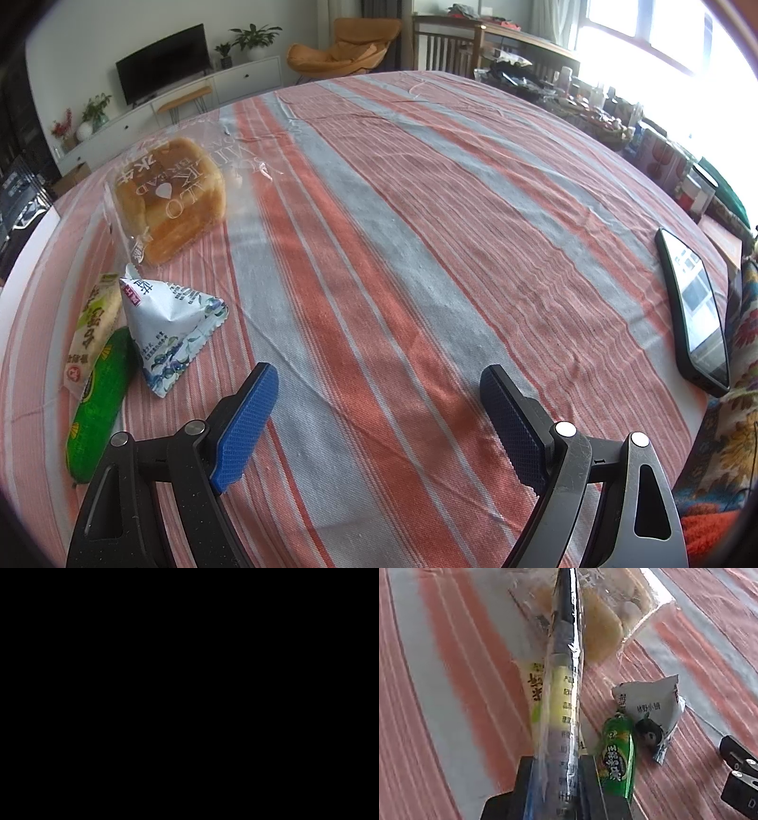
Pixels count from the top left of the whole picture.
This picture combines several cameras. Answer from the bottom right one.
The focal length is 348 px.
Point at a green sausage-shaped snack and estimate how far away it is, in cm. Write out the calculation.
Pixel: (616, 756)
Edge pixels: (597, 754), (635, 757)
Apparent size = sqrt((635 - 597)^2 + (757 - 754)^2) = 38 px
Physical size ≈ 2.4 cm
Depth = focal length * physical size / apparent size = 348 * 2.4 / 38 = 22.0 cm
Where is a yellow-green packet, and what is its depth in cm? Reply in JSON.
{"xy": [532, 688], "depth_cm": 23.9}
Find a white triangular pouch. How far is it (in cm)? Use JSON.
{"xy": [655, 711], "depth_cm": 22.5}
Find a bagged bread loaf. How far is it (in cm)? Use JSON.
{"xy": [607, 607], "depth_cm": 25.0}
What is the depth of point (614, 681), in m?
0.28
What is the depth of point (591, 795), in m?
0.10
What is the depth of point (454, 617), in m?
0.29
